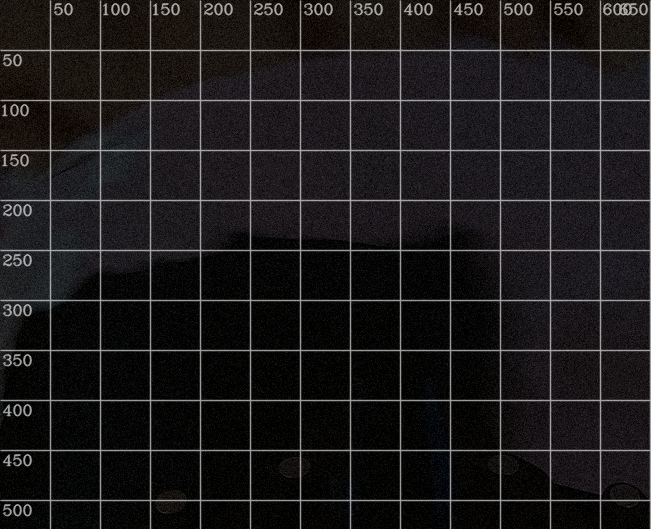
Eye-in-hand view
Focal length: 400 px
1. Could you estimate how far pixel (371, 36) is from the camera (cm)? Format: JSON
{"value_cm": 36.7}
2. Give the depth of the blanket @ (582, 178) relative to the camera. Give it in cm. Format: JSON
{"value_cm": 27.4}
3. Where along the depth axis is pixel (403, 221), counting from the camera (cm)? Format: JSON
{"value_cm": 30.0}
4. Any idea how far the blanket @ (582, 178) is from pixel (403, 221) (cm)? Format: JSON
{"value_cm": 15.6}
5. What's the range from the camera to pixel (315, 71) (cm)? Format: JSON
{"value_cm": 42.3}
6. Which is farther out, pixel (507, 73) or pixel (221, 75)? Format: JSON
{"value": "pixel (221, 75)"}
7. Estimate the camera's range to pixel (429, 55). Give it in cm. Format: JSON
{"value_cm": 38.9}
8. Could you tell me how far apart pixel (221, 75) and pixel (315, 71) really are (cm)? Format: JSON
{"value_cm": 12.0}
